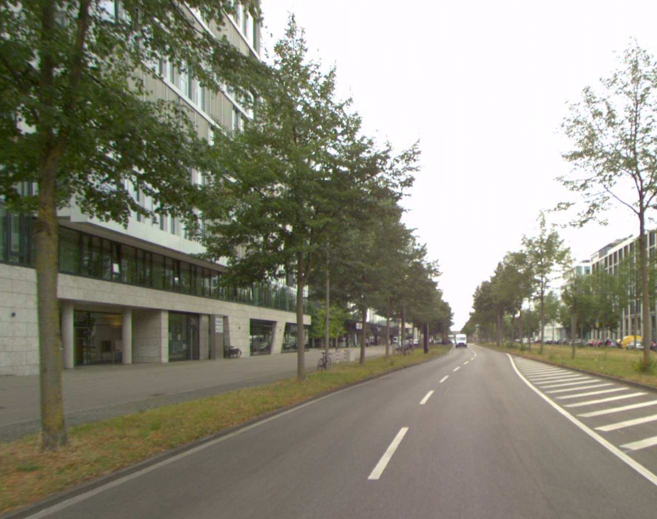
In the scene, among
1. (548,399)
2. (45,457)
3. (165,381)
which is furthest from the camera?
(165,381)

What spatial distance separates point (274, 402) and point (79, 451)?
511 centimetres

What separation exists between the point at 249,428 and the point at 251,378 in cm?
1323

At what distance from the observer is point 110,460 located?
6.78m

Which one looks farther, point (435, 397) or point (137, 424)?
point (435, 397)

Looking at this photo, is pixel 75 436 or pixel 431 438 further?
pixel 75 436

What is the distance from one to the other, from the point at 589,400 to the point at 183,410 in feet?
31.7

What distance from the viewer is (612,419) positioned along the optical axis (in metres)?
7.40

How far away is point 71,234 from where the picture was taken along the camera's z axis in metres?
27.9

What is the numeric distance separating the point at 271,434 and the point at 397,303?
2814 centimetres

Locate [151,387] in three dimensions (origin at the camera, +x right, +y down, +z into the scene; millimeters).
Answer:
(-6223, 4833, 18727)

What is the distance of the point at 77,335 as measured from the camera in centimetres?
3117

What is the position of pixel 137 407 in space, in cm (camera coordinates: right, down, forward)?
(-478, 397, 1332)

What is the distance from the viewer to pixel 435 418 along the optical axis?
8.88 meters

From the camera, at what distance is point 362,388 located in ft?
52.8

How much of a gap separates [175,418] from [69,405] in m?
5.67

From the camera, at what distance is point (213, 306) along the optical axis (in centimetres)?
3800

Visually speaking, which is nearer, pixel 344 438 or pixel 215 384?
pixel 344 438

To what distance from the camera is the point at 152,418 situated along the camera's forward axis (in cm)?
1019

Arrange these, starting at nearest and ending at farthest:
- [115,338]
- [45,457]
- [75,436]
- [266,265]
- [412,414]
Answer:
1. [45,457]
2. [75,436]
3. [412,414]
4. [266,265]
5. [115,338]

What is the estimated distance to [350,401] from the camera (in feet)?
40.5

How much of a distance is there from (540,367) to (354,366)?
409 inches

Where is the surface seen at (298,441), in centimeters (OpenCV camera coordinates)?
(-47, 307, 780)
